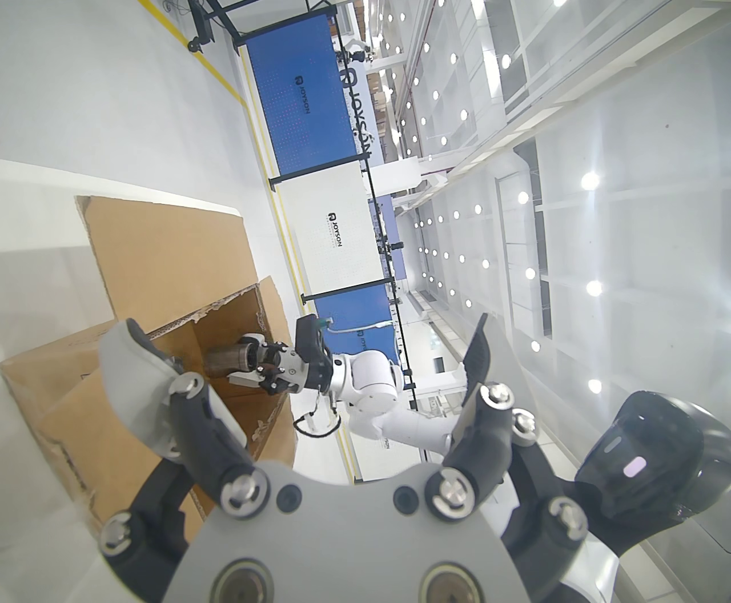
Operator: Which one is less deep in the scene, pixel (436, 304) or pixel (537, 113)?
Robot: pixel (537, 113)
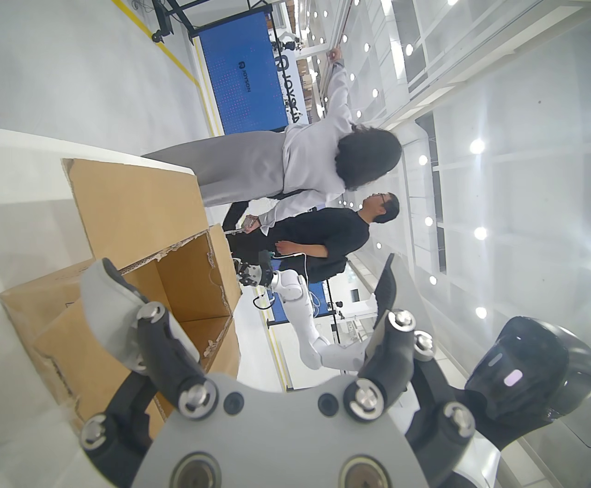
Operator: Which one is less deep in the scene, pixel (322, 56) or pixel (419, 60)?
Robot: pixel (419, 60)
